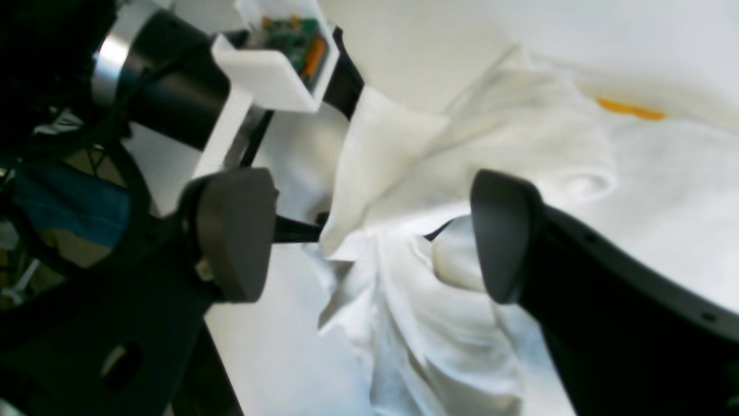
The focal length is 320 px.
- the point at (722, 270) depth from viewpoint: 14.9 cm
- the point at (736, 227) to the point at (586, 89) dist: 10.1 cm
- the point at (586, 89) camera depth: 18.9 cm
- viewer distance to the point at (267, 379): 25.1 cm
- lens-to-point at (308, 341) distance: 24.1 cm
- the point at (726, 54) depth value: 16.4 cm
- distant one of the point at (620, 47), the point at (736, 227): the point at (620, 47)
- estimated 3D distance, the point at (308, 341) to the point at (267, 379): 5.1 cm
